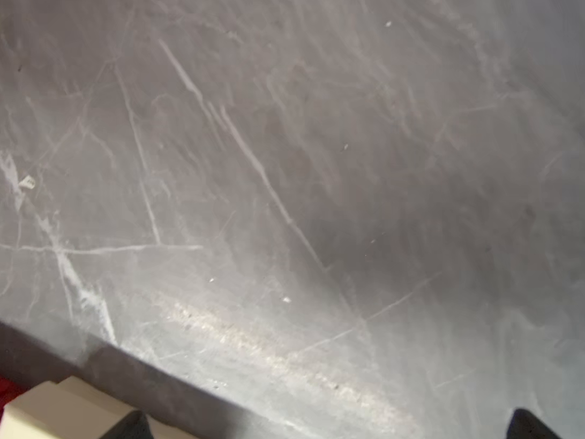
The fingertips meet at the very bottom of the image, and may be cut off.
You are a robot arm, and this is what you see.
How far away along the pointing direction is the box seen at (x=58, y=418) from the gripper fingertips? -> About 3cm
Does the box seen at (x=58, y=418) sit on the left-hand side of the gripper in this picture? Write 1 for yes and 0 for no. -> 1
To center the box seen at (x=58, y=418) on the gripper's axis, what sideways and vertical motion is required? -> Left: 11cm; down: 4cm
